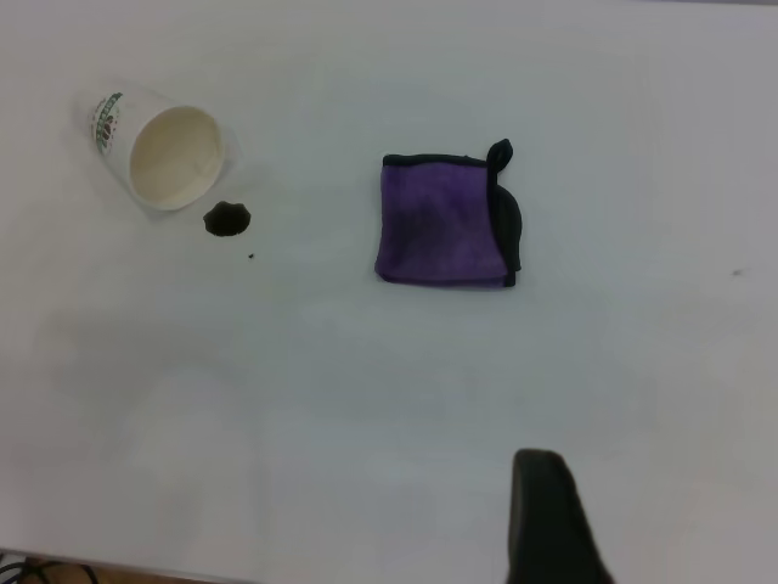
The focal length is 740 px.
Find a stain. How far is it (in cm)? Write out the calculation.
Pixel: (226, 219)
Edges: (203, 219), (249, 219)
Size in the image = 249 − 203 = 46 px
Real size ≈ 3.9 cm
Distance = focal length × real size / size in the image = 740 × 3.9 / 46 = 62.7 cm
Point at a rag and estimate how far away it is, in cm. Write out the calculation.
Pixel: (444, 222)
Edges: (382, 211), (519, 213)
Size in the image = √((519 − 382)² + (213 − 211)²) = 137 px
Real size ≈ 10.9 cm
Distance = focal length × real size / size in the image = 740 × 10.9 / 137 = 58.9 cm
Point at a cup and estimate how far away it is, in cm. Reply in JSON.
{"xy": [158, 151], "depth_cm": 62.0}
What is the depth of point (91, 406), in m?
0.53
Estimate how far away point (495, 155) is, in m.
0.62
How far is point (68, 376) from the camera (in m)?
0.55
